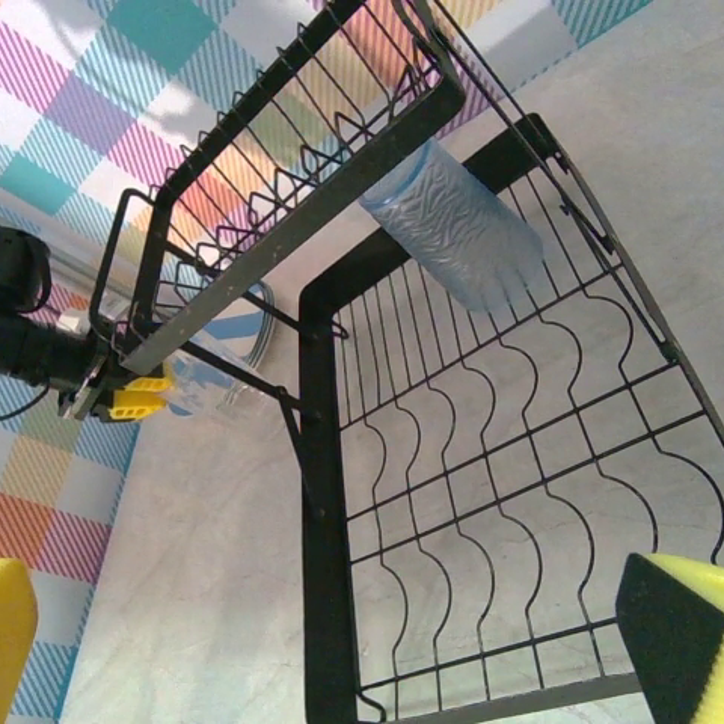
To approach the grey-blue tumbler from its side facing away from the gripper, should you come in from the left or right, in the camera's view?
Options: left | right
right
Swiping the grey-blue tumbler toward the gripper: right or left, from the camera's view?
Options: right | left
left
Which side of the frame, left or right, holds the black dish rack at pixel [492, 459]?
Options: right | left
right
